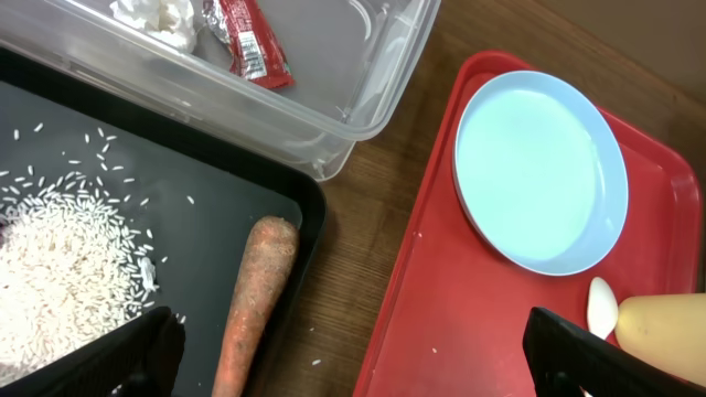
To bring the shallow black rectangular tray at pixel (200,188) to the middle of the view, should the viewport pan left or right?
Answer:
left
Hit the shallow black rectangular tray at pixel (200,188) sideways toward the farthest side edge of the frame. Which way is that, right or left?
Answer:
right
